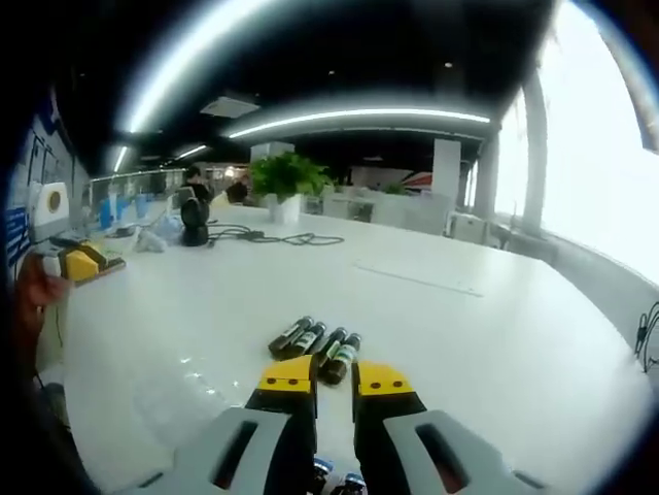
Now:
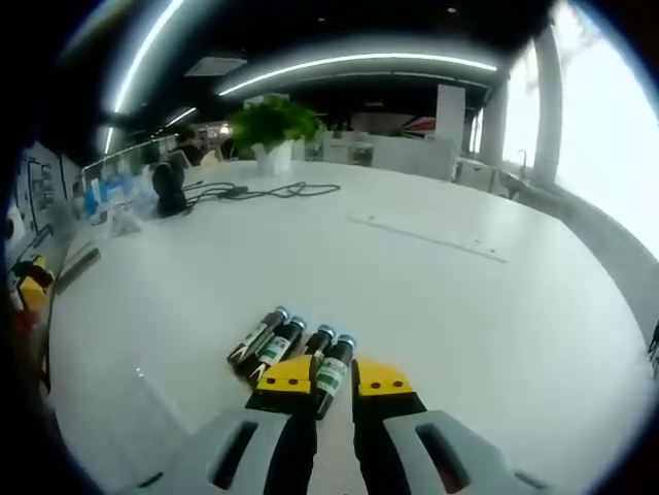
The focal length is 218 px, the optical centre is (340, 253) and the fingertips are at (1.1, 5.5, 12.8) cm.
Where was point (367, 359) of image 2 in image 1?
[368, 361]
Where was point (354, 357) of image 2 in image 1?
[355, 358]
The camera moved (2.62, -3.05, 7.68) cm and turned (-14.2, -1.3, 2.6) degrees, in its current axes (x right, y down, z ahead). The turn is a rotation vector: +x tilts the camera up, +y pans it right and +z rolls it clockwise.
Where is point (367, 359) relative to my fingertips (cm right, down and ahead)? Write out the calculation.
In image 1: (368, 361)
Lens distortion: small
Corrected for the turn = (368, 361) rotated by (14.2, 1.3, -2.6) degrees = (374, 299)
Disparity in y = 299 − 359 = -60 px
Pixels from centre = 299 − 253 = 46 px
Depth = (focal length × move down − pixels from centre × move ahead) / disparity = (218 × (-3.05) − 46 × 7.68) / (-60) = (-664.9 − 353.28) / (-60) = -1018.18 / (-60) = 17.0 cm
Right of the camera ≈ 2.4 cm
Down from the camera ≈ 9.1 cm
From the fingertips = (right, down, depth) − fingertips = (2.4, 9.1, 17.0) − (1.1, 5.5, 12.8) = (1.3, 3.6, 4.2) cm
If I closed now, would that point be between the fingertips? no
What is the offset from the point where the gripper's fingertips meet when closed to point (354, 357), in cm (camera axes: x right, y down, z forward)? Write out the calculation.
In image 1: (355, 358)
Lens distortion: small
Corrected for the turn = (355, 358) rotated by (14.2, 1.3, -2.6) degrees = (362, 297)
Disparity in y = 297 − 357 = -60 px
Pixels from centre = 297 − 253 = 44 px
Depth = (focal length × move down − pixels from centre × move ahead) / disparity = (218 × (-3.05) − 44 × 7.68) / (-60) = (-664.9 − 337.92) / (-60) = -1002.82 / (-60) = 16.7 cm
Right of the camera ≈ 1.2 cm
Down from the camera ≈ 8.6 cm
From the fingertips = (right, down, depth) − fingertips = (1.2, 8.6, 16.7) − (1.1, 5.5, 12.8) = (0.1, 3.1, 3.9) cm
If I closed now, would that point be between the fingertips? no
